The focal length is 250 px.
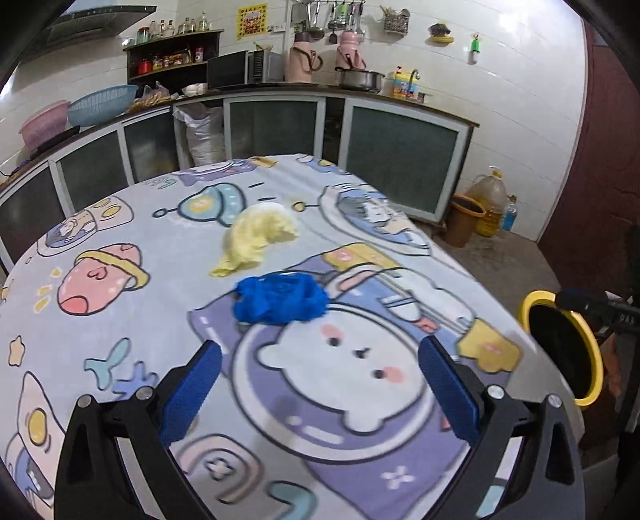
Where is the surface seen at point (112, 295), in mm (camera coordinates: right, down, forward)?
(-249, 27, 216)

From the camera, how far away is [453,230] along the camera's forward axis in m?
1.29

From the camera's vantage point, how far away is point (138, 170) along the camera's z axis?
113.5cm

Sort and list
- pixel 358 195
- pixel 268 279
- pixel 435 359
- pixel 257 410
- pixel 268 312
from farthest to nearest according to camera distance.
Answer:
pixel 358 195 > pixel 268 279 > pixel 268 312 > pixel 257 410 > pixel 435 359

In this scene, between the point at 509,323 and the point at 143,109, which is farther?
the point at 143,109

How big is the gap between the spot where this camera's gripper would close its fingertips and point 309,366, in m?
0.08

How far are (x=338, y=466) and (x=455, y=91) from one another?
1.91m

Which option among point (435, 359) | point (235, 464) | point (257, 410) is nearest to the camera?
point (435, 359)

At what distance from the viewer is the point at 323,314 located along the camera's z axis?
0.770 ft

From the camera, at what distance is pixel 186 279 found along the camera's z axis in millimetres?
252

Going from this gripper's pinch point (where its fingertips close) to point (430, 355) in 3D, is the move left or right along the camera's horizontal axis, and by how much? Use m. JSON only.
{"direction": "right", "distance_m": 0.049}

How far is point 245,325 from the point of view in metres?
0.22

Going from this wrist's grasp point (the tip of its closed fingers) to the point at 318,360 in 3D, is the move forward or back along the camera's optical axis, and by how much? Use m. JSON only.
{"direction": "forward", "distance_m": 0.069}

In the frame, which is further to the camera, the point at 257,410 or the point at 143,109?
the point at 143,109

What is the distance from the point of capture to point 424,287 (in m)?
0.28

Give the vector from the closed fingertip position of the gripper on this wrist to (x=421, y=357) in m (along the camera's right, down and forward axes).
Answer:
(0.049, 0.006, -0.025)

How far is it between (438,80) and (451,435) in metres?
1.85

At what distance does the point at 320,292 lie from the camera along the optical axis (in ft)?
0.75

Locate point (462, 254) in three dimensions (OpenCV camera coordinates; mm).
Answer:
(848, -109, 1290)

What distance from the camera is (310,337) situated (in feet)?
0.71

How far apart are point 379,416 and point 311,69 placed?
1.73 m

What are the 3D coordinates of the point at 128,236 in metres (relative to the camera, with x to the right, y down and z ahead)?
(-0.307, -0.058, 0.302)

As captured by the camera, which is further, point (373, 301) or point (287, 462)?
point (373, 301)

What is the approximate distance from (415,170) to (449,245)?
518mm

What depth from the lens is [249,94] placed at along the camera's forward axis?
1060 mm

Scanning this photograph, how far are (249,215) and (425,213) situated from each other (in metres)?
1.19

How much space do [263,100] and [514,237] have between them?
82.34 inches
